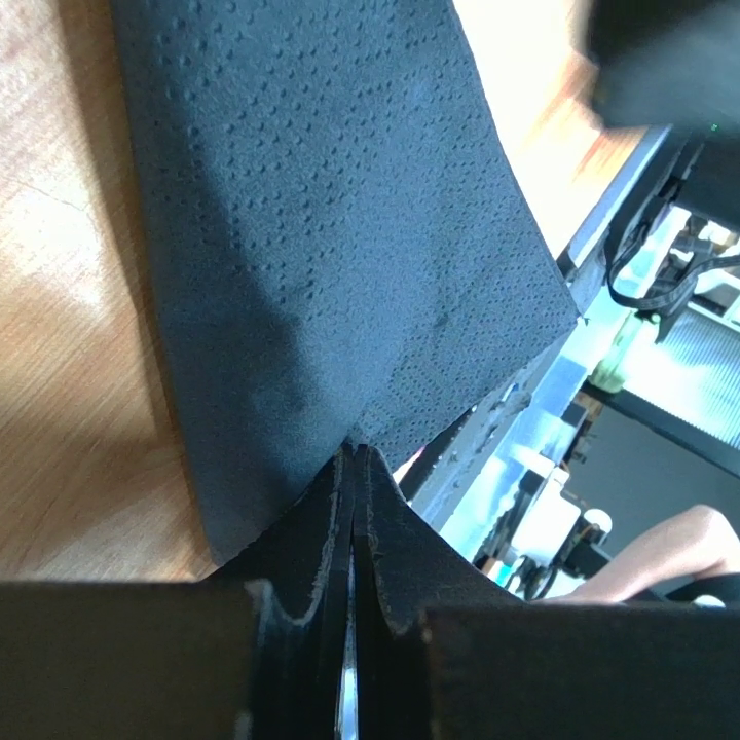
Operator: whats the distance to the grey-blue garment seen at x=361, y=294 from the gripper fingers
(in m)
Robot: approximately 0.050 metres
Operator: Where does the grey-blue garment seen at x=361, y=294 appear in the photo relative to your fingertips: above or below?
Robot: above
